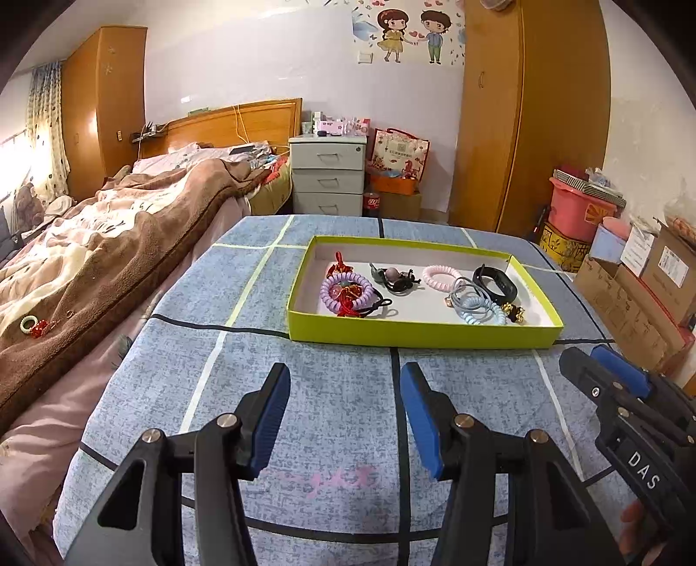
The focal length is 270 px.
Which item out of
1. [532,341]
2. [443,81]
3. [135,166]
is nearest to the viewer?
[532,341]

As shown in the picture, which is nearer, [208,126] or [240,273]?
[240,273]

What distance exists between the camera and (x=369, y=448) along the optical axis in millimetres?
156

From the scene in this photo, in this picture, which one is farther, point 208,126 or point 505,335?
point 208,126

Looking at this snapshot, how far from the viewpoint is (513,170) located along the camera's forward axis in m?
0.837

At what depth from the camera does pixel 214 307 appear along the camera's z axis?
0.259 m

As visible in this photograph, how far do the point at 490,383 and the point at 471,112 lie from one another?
1.607 m

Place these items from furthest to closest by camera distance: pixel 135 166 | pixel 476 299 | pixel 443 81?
pixel 135 166 > pixel 443 81 > pixel 476 299

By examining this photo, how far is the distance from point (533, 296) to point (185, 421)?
14.73 inches

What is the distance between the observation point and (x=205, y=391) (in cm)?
18.1

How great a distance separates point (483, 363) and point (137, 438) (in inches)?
11.59

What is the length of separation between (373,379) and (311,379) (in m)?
0.048

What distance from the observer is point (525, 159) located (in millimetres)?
790

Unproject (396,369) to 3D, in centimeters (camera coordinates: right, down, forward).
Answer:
(4.3, 5.7, 21.0)

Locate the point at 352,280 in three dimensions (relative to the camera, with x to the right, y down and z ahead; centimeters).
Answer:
(0.9, -2.0, 28.4)

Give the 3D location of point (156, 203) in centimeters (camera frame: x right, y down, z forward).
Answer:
(-71.8, -37.0, 79.1)

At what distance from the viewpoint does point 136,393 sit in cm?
16.6

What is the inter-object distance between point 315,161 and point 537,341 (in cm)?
129.3

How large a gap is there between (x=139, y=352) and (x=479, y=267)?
15.46 inches

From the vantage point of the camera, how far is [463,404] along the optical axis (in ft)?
0.597

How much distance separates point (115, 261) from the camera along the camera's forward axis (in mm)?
444

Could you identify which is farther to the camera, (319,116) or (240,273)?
(319,116)

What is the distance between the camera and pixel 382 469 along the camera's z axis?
0.144m
